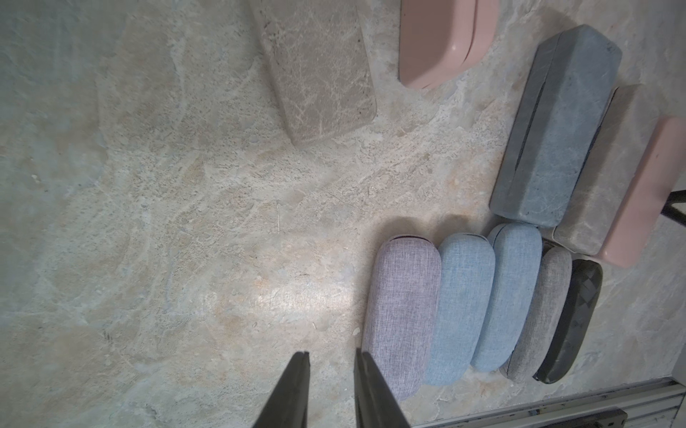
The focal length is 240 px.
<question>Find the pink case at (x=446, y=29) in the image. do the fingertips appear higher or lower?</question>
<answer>In the image, the fingertips appear lower than the pink case at (x=446, y=29).</answer>
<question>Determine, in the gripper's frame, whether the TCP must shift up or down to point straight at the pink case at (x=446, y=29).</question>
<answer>It's up in the gripper's frame.</answer>
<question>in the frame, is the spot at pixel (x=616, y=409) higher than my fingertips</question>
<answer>No.</answer>
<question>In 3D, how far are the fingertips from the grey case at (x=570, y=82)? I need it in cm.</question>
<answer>Around 29.5 centimeters to the grey case at (x=570, y=82).</answer>
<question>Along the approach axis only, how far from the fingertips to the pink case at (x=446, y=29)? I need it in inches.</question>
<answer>About 4.5 inches.</answer>
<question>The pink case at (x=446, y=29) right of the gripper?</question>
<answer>yes</answer>
